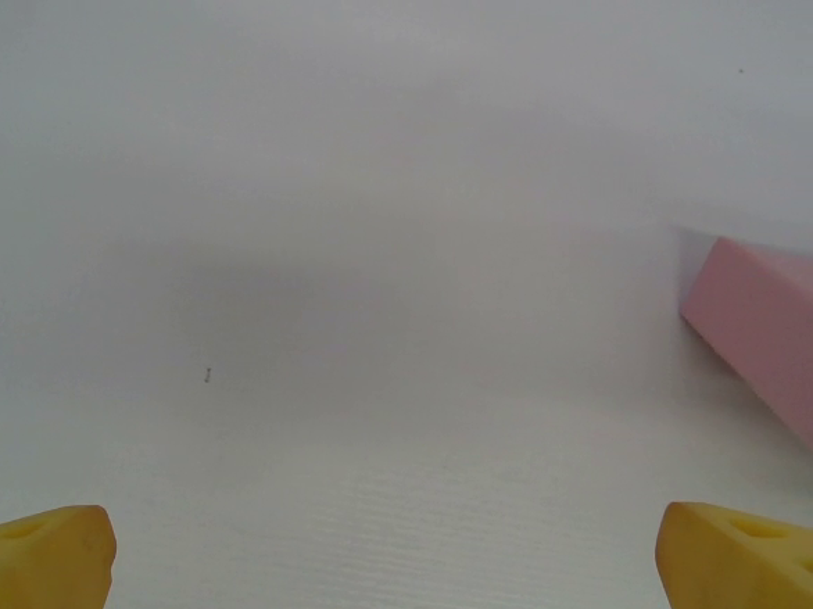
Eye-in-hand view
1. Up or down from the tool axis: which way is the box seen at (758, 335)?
down
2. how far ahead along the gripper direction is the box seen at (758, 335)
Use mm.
132
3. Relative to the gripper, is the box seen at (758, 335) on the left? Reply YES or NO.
NO
